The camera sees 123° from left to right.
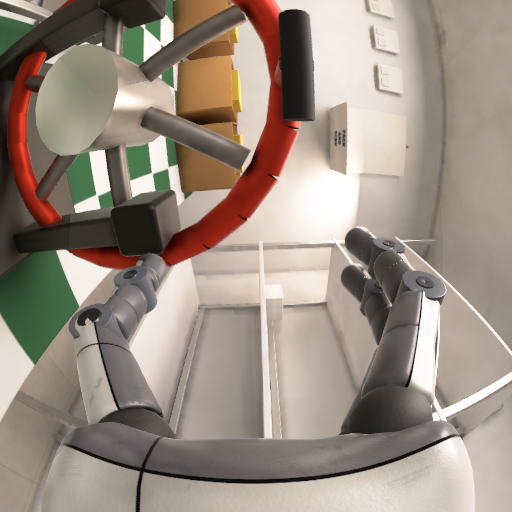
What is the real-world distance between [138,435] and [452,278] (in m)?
2.241

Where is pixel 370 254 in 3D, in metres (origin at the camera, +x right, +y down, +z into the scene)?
(0.054, -0.001, 0.103)

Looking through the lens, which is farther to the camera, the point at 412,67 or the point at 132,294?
the point at 412,67

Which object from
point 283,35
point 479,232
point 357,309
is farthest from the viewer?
point 479,232

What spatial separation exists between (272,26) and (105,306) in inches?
6.73

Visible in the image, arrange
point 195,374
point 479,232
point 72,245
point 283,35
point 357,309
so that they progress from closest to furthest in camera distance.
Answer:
point 283,35 → point 72,245 → point 357,309 → point 195,374 → point 479,232

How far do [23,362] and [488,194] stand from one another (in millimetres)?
2142

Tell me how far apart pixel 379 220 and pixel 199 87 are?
65.79 inches

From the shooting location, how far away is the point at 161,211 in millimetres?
145

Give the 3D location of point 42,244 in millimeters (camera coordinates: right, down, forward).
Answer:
(-184, -10, 146)

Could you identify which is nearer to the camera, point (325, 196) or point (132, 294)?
point (132, 294)

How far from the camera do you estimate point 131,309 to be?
0.088m

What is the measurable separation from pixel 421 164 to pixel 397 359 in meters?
2.145

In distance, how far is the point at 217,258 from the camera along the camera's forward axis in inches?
75.66

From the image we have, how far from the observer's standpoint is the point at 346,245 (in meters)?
0.120

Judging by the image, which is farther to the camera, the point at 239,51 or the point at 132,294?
the point at 239,51

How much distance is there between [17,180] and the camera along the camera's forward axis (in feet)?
0.419

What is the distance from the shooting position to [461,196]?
52.83 inches

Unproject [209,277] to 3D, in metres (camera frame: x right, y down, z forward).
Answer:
(-0.388, 0.179, 1.957)

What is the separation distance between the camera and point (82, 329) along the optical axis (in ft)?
0.217

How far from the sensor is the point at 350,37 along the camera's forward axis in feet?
3.640

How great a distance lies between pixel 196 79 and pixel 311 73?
778mm

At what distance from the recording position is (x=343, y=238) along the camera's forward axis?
1.841m
